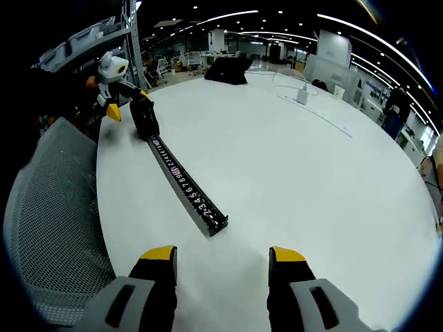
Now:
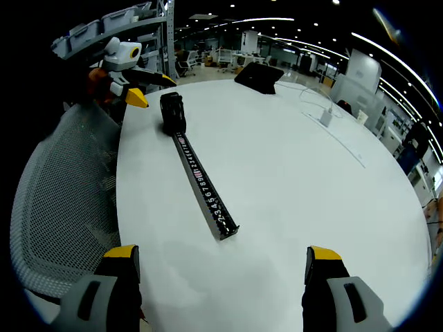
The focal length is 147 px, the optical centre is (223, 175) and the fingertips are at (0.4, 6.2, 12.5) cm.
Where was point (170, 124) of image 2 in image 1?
[143, 129]
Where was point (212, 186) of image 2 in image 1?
[192, 180]
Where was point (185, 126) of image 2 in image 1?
[158, 128]
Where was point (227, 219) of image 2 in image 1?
[213, 212]
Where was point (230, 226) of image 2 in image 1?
[218, 218]
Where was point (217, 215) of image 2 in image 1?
[202, 209]
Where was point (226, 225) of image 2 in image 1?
[214, 218]
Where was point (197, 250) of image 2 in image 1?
[187, 251]
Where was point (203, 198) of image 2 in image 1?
[184, 194]
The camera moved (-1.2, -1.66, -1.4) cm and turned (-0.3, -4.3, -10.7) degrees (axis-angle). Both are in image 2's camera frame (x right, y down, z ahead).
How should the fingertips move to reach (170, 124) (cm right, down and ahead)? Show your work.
In image 1: (143, 129)
Lens distortion: too large to triangulate
Estimated depth ≈ 28.5 cm
Right of the camera ≈ -11.1 cm
Down from the camera ≈ -10.7 cm
Offset = (right, down, depth) − fingertips = (-11.1, -10.7, 28.5) − (0.4, 6.2, 12.5) = (-11.5, -16.9, 16.0) cm
Would the fingertips close on that exact spot? no
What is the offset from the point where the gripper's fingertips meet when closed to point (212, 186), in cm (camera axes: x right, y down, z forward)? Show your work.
In image 1: (192, 180)
Lens distortion: small
With the camera's turn undone = (192, 180) rotated by (0.3, 4.3, 10.7) degrees = (203, 174)
Shift in y = 174 − 186 = -12 px
Pixels from centre = 174 − 175 = -1 px
Depth = (focal length × move down − pixels from centre × move ahead) / shift = (147 × (-1.66) − (-1) × (-1.4)) / (-12) = (-244.02 − 1.4) / (-12) = -245.42 / (-12) = 20.5 cm
Right of the camera = (x − centre x) × depth / focal length = (212 − 223) × 20.5 / 147 = -1.5 cm
Down from the camera = (y − centre y) × depth / focal length = (186 − 175) × 20.5 / 147 = 1.5 cm
Offset = (right, down, depth) − fingertips = (-1.5, 1.5, 20.5) − (0.4, 6.2, 12.5) = (-1.9, -4.7, 8.0) cm
Would the fingertips close on that exact spot? no
